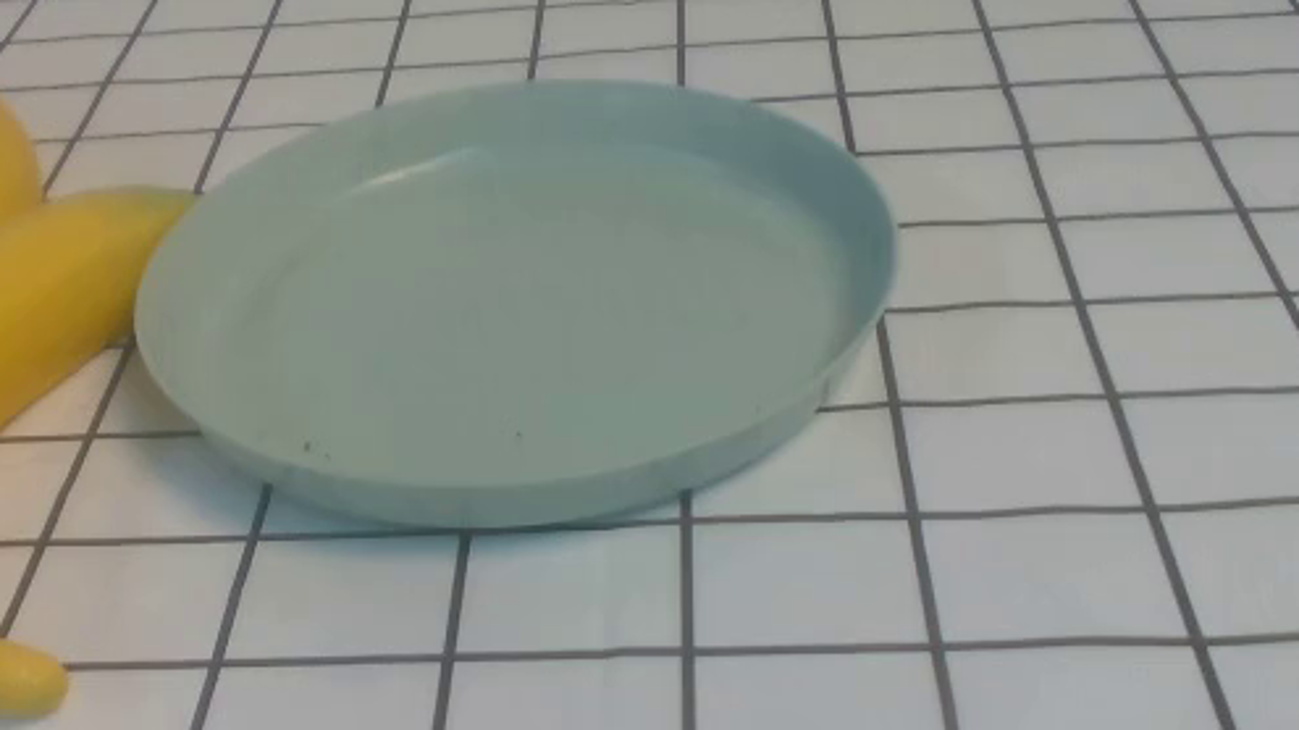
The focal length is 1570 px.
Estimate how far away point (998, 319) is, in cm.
39.4
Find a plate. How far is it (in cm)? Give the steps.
Position in the image: (518, 305)
Opposite edges: (137, 323), (889, 287)
Size in pixels = √((889 - 137)² + (323 - 287)²) = 753 px
Actual size ≈ 18.0 cm
Distance from the camera = focal length · actual size / size in pixels = 1570 · 18.0 / 753 = 37.5 cm
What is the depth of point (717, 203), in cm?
43.2
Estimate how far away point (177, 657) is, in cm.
32.4
